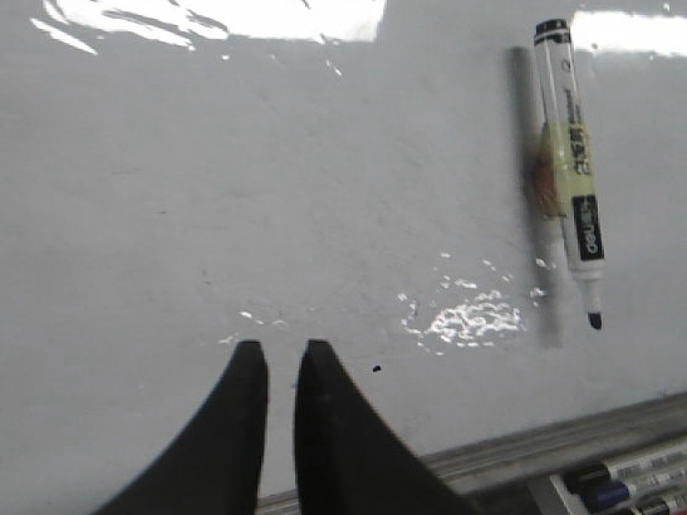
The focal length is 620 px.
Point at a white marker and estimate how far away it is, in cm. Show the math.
Position in the image: (565, 140)
Opposite edges: (545, 22), (592, 326)
Span in pixels = sqrt((592 - 545)**2 + (326 - 22)**2) = 308 px
True span ~ 14.6 cm
Distance from the camera = focal length * true span / span in pixels = 620 * 14.6 / 308 = 29.4 cm
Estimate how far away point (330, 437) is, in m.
0.080
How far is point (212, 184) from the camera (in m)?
0.248
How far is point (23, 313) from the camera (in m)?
0.222
